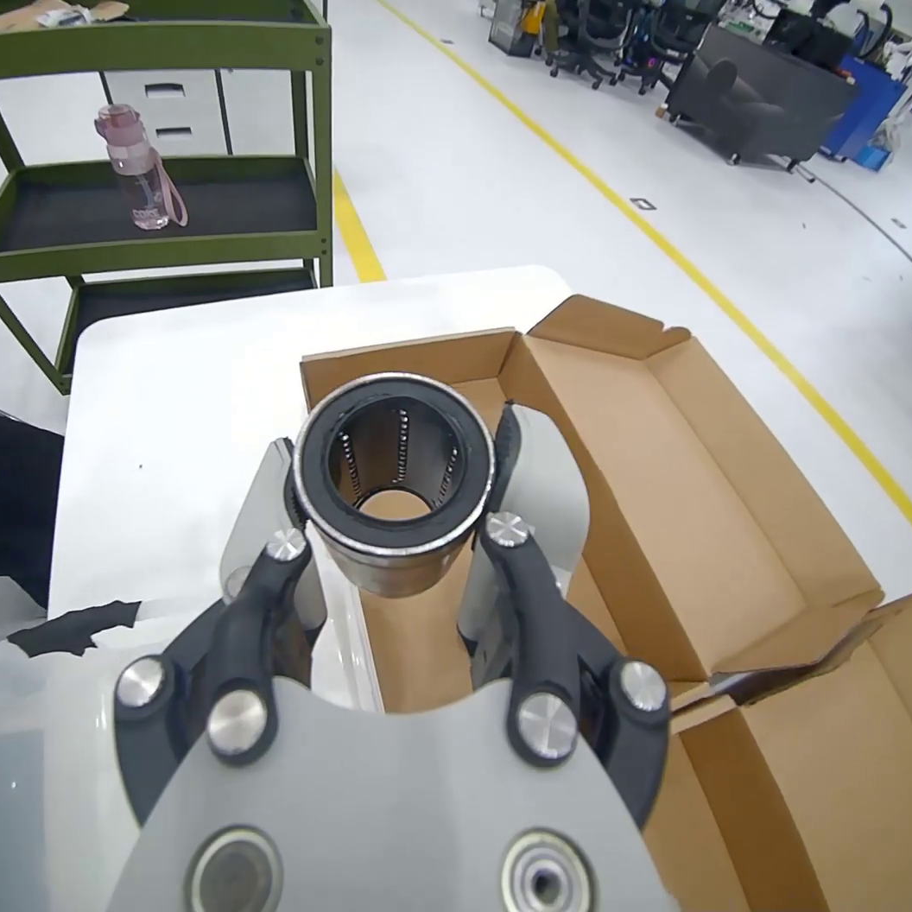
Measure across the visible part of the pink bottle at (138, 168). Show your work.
Actual span ≈ 8.5 cm
Opposite edges: (119, 176), (160, 160)
Apparent span = √((160 - 119)² + (176 - 160)²) = 44 px
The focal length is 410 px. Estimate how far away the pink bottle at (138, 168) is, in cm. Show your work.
Distance = focal length × actual span / apparent span = 410 × 8.5 / 44 = 79.2 cm
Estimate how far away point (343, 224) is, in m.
1.693
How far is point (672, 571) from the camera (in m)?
0.288
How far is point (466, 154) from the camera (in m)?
2.160
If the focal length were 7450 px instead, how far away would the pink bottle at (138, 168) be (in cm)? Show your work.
Distance = focal length × actual span / apparent span = 7450 × 8.5 / 44 = 1439.2 cm
